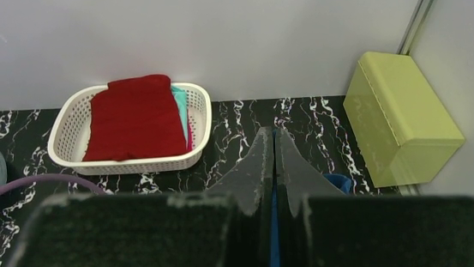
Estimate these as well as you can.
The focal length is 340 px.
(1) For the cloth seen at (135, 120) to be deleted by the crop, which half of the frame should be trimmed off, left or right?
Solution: Left.
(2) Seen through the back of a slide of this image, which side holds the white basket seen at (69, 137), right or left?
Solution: Right.
